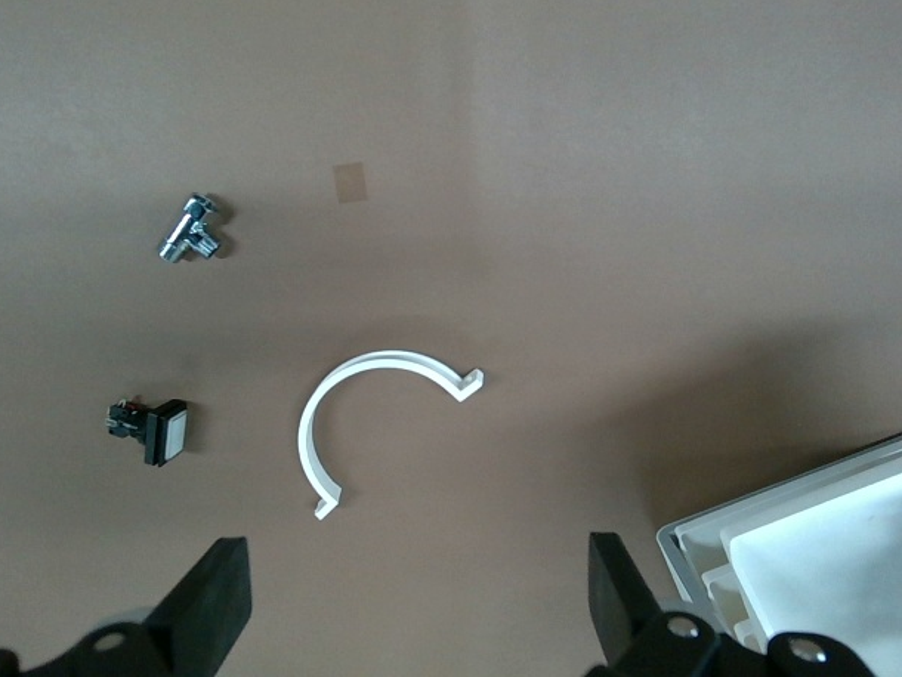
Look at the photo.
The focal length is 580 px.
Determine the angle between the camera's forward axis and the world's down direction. 17 deg.
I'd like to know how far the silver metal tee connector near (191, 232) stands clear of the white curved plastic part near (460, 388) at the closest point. 0.13 metres.
